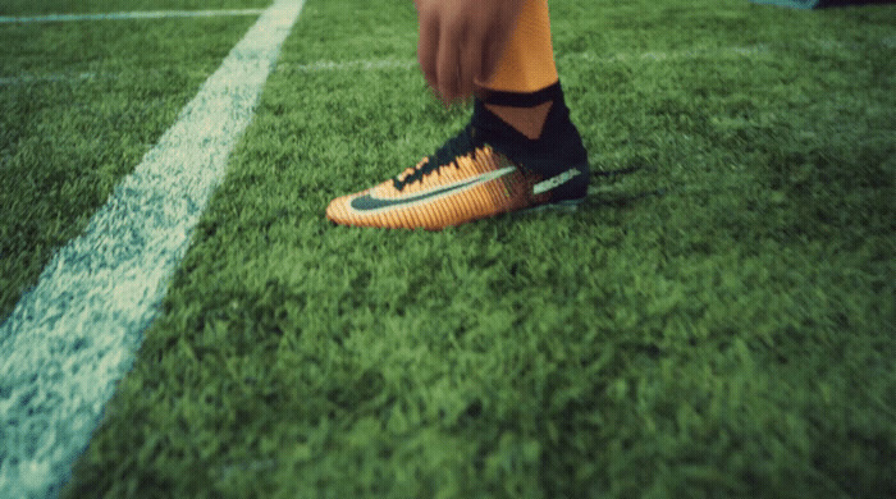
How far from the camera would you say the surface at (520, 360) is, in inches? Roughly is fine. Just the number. 16
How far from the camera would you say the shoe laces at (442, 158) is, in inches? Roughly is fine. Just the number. 24
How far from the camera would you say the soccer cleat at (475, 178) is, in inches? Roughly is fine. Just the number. 23
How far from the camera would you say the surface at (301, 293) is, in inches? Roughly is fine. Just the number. 19
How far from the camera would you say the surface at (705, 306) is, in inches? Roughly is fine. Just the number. 18
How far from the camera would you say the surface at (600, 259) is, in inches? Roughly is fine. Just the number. 20
